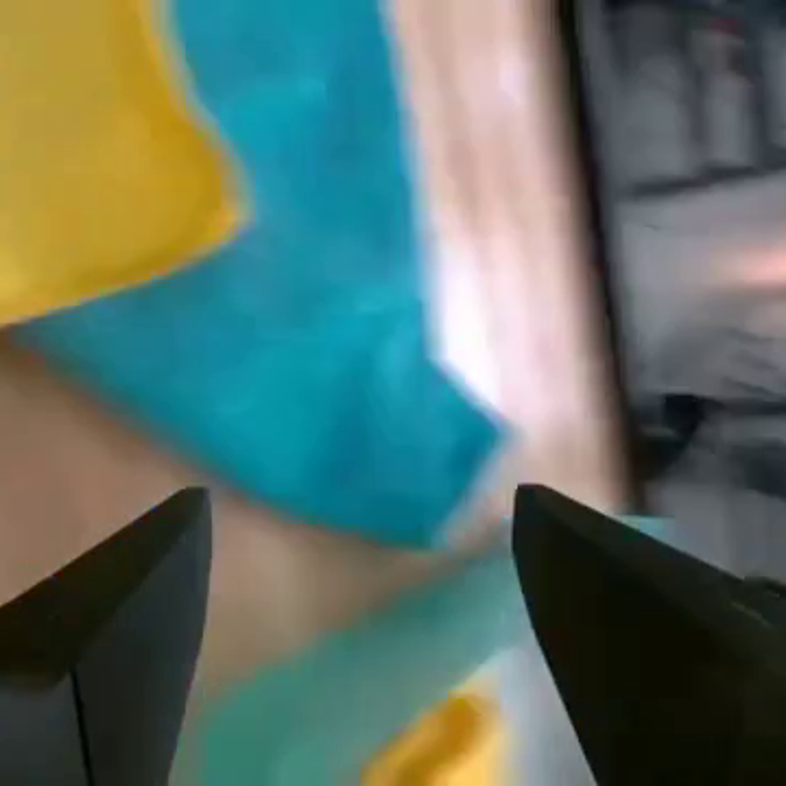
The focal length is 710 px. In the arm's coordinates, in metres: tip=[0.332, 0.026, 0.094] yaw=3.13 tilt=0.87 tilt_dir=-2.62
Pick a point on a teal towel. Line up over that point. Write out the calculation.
Teal towel: pixel (291, 326)
Where the gripper would land: (32, 473)
Offset right in the picture ~ 0.071 m
Offset up in the picture ~ 0.045 m
Picture right, in the arm's axes = (cos(yaw), sin(yaw)) = (cos(3.13), sin(3.13)) = (-1.000, 0.012)
Picture up, in the arm's axes = (-sin(yaw), cos(yaw)) = (-0.012, -1.000)
Move = offset right * picture right + offset up * picture up = 0.071 * (-1.000, 0.012) + 0.045 * (-0.012, -1.000) = (-0.072, -0.044) m
Target = tip + move = (0.332, 0.026) + (-0.072, -0.044) = (0.260, -0.018) m
Length of the move = sqrt((-0.072)**2 + (-0.044)**2) = 0.084 m
Lined up already (within 0.02 m)? 0.084 >= 0.02, so no
